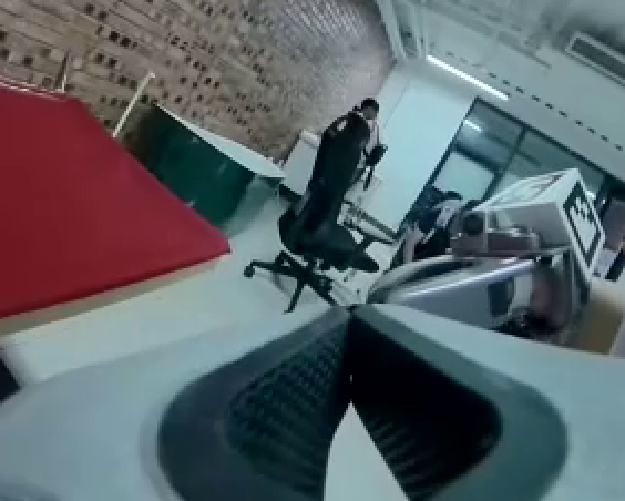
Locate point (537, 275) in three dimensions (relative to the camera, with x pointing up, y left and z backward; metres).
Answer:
(-0.024, -0.142, -0.193)

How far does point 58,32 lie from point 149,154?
799 mm

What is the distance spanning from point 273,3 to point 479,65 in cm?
309.0

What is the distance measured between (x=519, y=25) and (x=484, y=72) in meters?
1.186

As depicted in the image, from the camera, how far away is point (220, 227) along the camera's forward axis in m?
1.968

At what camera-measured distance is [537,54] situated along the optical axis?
227.1cm

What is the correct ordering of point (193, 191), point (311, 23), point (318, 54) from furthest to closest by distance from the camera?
point (318, 54) > point (311, 23) > point (193, 191)

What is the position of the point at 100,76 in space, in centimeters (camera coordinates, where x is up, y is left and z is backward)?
(75.1, 103.9, -132.6)

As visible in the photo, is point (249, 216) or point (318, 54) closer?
point (249, 216)

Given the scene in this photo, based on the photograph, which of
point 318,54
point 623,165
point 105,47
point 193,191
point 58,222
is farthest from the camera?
point 623,165

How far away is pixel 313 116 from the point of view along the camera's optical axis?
3.484 metres

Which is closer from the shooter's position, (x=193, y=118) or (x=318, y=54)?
(x=193, y=118)

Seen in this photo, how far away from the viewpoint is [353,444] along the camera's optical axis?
1.380 m

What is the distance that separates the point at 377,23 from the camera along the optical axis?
3.203m

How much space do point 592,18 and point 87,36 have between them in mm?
3476

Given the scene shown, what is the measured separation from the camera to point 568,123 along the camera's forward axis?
135.71 inches

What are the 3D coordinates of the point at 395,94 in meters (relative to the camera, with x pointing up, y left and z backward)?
(2.147, -1.156, -4.201)

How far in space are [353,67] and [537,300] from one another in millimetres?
3938

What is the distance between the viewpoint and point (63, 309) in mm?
308

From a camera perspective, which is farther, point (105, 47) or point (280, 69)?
point (280, 69)

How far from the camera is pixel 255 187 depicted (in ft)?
6.481

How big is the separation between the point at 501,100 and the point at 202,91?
3867 mm

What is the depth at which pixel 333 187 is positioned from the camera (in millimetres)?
1707
